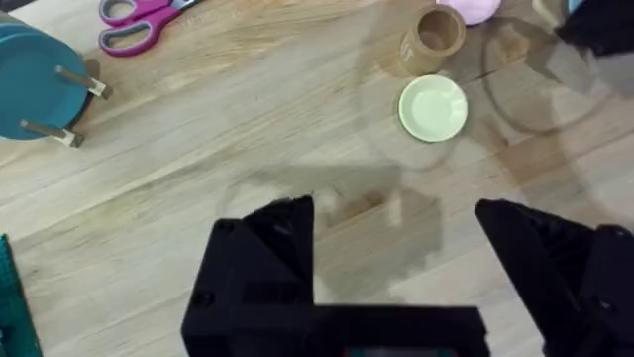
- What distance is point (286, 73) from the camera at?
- Its depth is about 0.438m.
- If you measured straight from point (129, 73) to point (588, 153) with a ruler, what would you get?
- Best guess: 0.559m.
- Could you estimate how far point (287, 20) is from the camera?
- Around 0.442m.
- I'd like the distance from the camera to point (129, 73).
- About 0.440m from the camera.
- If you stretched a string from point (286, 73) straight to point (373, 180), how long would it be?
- roughly 0.167m
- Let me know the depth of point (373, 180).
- That's 0.427m.
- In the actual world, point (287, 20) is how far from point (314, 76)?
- About 0.078m apart.
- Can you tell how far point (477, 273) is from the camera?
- Estimated at 0.418m.
